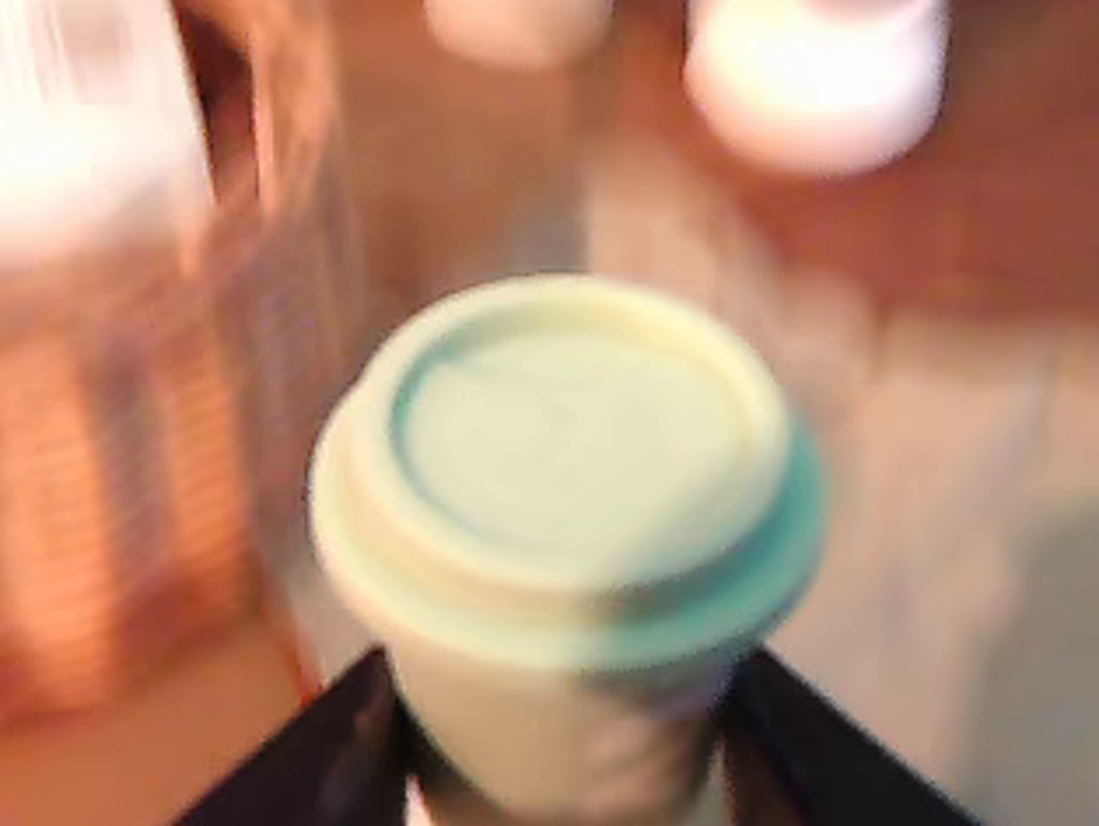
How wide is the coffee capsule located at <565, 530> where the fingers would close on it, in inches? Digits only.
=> 1.3
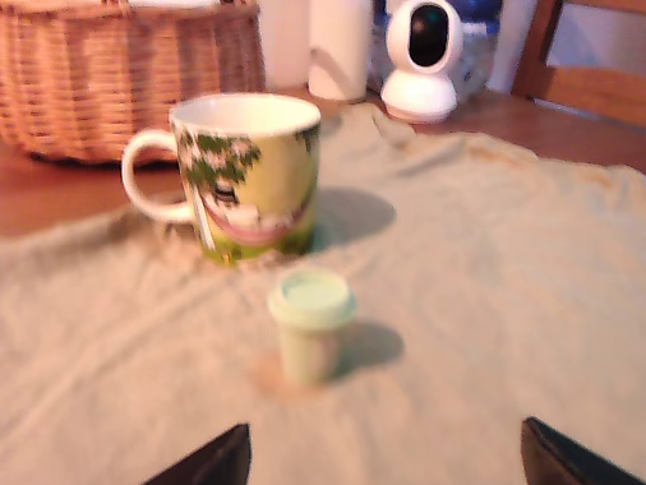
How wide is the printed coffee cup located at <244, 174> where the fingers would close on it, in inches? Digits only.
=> 4.2
